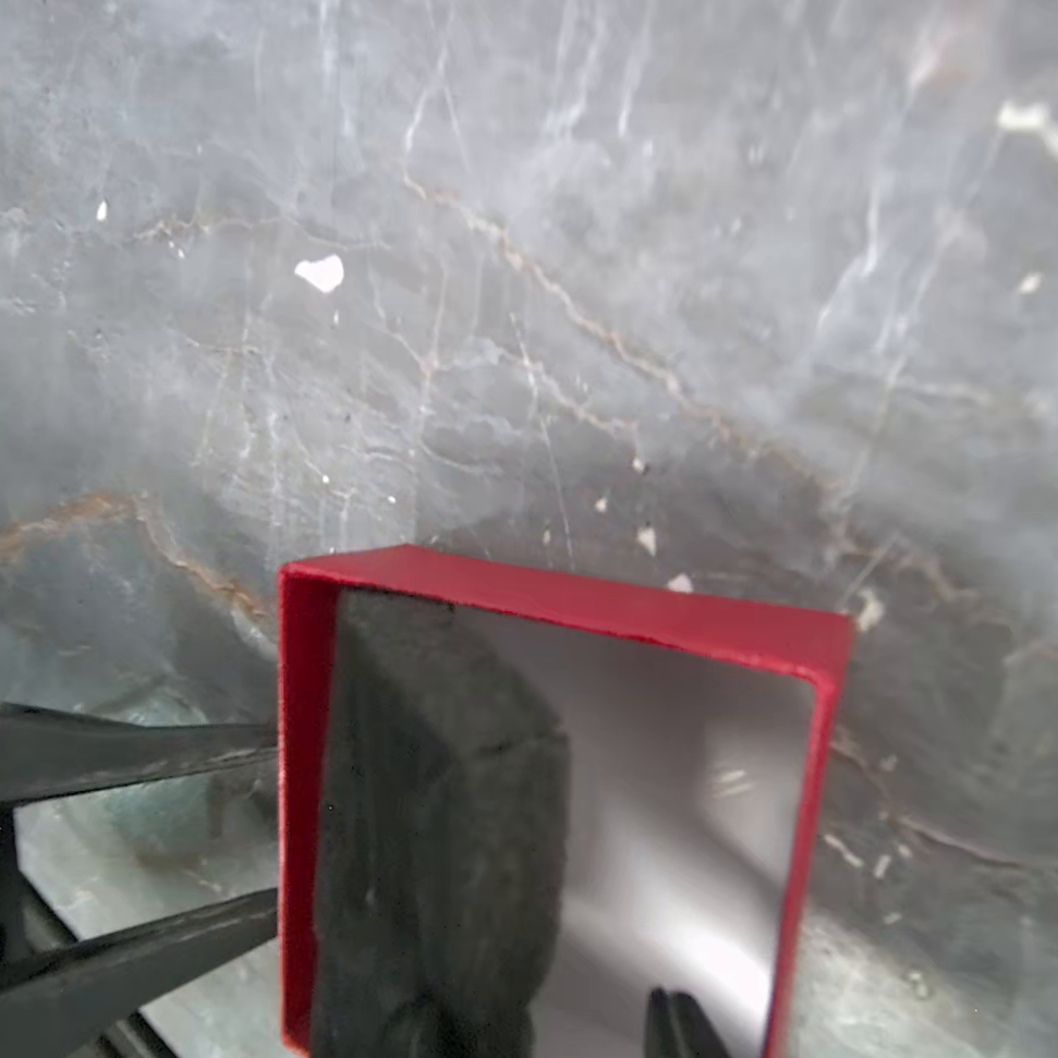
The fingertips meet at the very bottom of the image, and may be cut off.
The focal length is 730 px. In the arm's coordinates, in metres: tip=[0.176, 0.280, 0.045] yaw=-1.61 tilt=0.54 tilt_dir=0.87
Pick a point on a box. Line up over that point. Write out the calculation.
Box: pixel (713, 904)
Going straight down, the gripper lands at: (548, 1031)
Error right in the image ≈ 0.013 m
Error up in the image ≈ 0.002 m
Image right, in the arm's axes = (cos(yaw), sin(yaw)) = (cos(-1.61), sin(-1.61)) = (-0.039, -0.999)
Image up, in the arm's axes = (-sin(yaw), cos(yaw)) = (0.999, -0.039)
Move = error right × image right + error up × image up = 0.013 × (-0.039, -0.999) + 0.002 × (0.999, -0.039) = (0.001, -0.013) m
New position = tip + move = (0.176, 0.280) + (0.001, -0.013) = (0.177, 0.267) m
Distance to move = √(0.001² + (-0.013)²) = 0.013 m
Lined up to begin with (within 0.02 m)? 0.013 < 0.02, so yes
